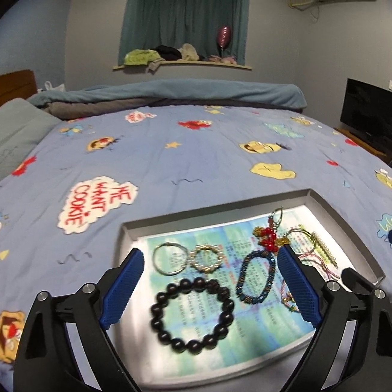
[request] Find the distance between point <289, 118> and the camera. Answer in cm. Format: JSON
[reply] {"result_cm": 81.4}
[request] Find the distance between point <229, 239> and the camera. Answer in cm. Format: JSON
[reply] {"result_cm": 23.7}
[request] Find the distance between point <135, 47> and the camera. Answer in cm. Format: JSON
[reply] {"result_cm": 162.5}
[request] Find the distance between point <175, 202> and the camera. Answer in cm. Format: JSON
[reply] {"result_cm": 30.3}
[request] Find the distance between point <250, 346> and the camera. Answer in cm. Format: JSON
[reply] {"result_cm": 12.6}
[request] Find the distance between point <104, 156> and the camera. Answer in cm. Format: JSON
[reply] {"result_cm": 45.0}
